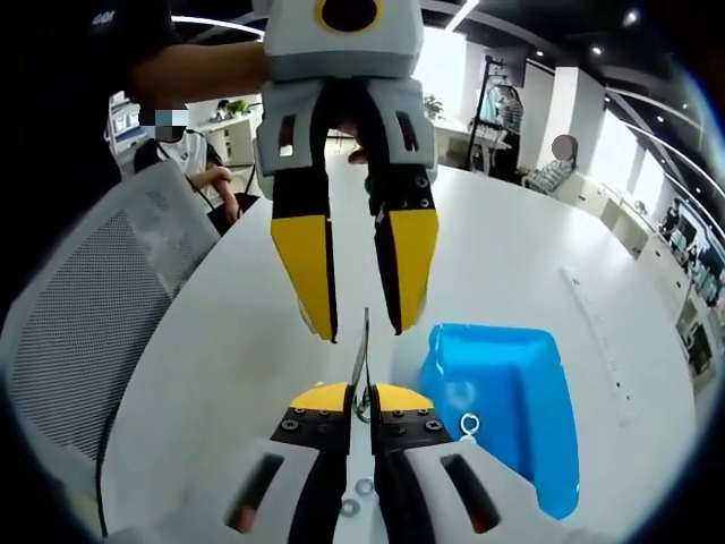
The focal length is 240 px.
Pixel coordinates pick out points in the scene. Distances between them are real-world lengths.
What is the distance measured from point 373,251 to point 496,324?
0.591 feet

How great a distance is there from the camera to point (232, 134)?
2.539 meters

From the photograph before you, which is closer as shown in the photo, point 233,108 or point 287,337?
point 287,337

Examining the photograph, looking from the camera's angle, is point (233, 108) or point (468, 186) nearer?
point (468, 186)

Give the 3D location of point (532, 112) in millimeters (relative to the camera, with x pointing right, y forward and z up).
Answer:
(2704, 2417, 2628)

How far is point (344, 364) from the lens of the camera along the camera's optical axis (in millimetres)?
197

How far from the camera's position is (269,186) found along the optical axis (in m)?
0.087

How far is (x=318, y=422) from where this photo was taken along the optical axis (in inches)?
2.83

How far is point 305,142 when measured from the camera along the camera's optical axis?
8.5cm

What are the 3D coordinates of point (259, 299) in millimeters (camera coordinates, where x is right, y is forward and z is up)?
(-112, 241, -25)

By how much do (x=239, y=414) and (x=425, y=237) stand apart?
18.7cm

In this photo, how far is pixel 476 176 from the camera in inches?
24.77

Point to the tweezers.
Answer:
(361, 346)

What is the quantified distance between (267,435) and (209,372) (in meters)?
0.082

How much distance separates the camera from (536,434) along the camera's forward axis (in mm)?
132

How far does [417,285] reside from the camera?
9.2cm

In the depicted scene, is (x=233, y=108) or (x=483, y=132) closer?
(x=483, y=132)

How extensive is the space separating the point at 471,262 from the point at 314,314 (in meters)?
0.285
